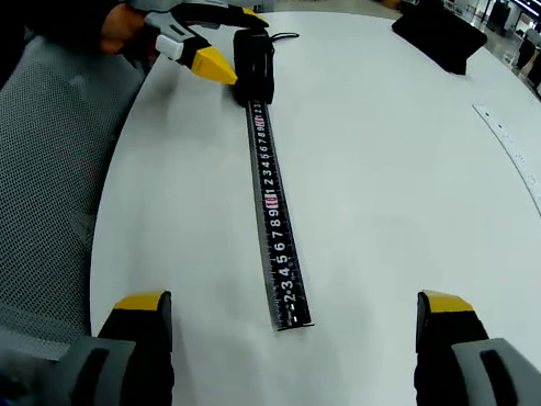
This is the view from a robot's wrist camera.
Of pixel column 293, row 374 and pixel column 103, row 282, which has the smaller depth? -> Pixel column 293, row 374
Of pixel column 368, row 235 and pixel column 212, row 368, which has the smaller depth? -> Pixel column 212, row 368
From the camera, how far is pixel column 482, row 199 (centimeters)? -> 19.3 centimeters
